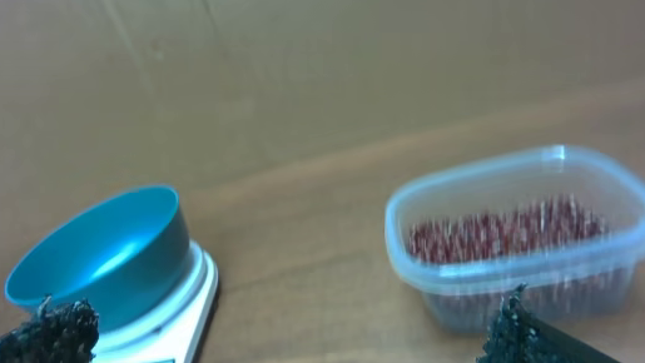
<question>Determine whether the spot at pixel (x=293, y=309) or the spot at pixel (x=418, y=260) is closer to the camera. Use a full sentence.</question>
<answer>Checking the spot at pixel (x=293, y=309) against the spot at pixel (x=418, y=260), the one with less depth is the spot at pixel (x=418, y=260).</answer>
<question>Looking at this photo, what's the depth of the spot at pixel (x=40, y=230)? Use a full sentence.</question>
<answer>The spot at pixel (x=40, y=230) appears at a camera distance of 71.9cm.</answer>
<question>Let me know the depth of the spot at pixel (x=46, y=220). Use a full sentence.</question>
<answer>From the viewpoint of this photo, the spot at pixel (x=46, y=220) is 73.3cm away.</answer>
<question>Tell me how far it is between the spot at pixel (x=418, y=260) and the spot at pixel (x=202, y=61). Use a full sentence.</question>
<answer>The distance of the spot at pixel (x=418, y=260) from the spot at pixel (x=202, y=61) is about 43.6cm.</answer>
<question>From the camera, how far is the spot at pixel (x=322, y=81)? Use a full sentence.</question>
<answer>The distance from the camera to the spot at pixel (x=322, y=81) is 58.4cm.</answer>
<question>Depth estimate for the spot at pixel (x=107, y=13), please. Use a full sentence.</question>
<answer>The distance from the camera to the spot at pixel (x=107, y=13) is 55.3cm.</answer>
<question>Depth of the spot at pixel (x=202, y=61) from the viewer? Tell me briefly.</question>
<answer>The spot at pixel (x=202, y=61) is at a depth of 57.9cm.</answer>
